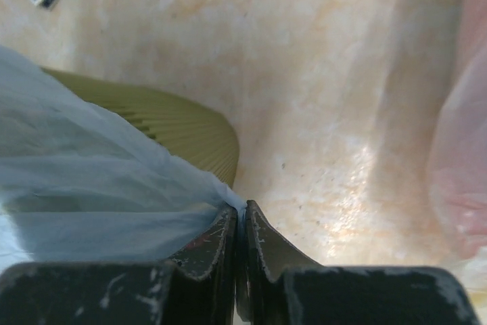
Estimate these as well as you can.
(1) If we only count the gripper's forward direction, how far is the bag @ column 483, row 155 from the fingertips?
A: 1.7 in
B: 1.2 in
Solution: A
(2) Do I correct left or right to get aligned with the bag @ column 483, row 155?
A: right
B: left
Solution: A
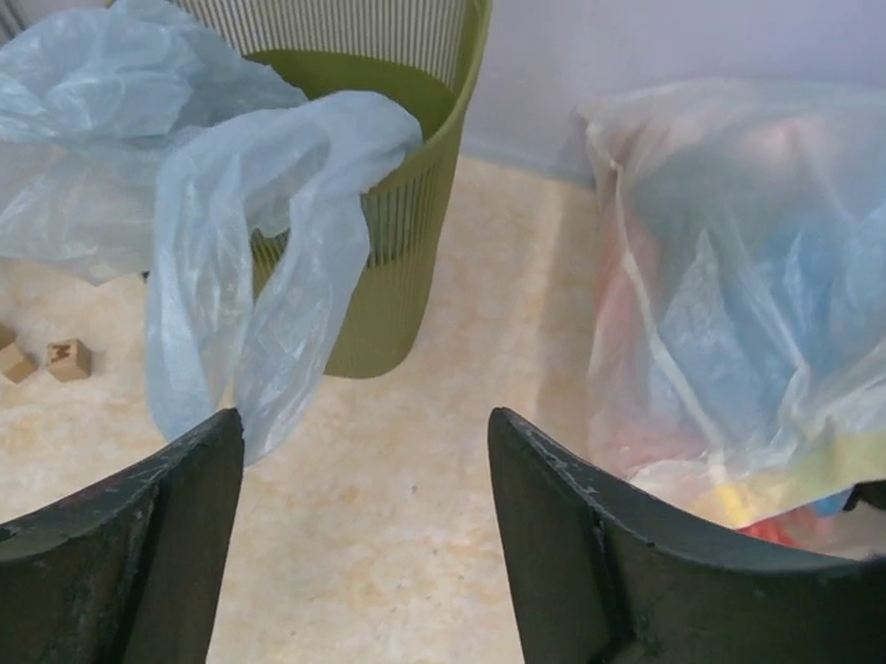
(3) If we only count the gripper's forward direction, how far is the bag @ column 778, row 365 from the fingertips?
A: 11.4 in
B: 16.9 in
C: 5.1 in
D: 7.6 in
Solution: C
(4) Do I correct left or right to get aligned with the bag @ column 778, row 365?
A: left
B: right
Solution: B
